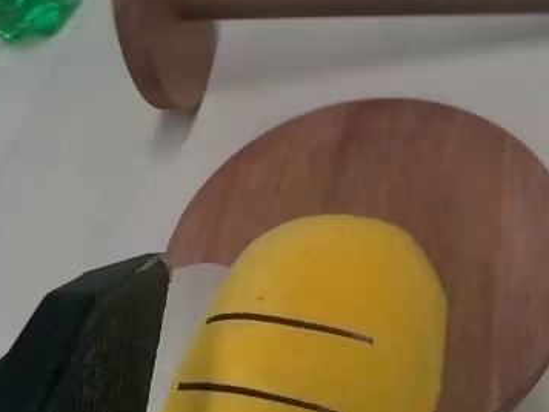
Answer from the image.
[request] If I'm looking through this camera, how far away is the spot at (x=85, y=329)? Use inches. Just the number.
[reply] 2.9
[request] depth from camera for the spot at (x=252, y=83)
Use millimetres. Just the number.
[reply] 292
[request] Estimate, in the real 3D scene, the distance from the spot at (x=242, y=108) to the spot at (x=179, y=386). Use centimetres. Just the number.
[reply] 17.1
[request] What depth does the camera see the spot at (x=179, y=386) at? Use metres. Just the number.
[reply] 0.136
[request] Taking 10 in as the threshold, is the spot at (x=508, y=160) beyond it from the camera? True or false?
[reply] False
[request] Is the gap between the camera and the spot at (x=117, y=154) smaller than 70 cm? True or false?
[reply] True
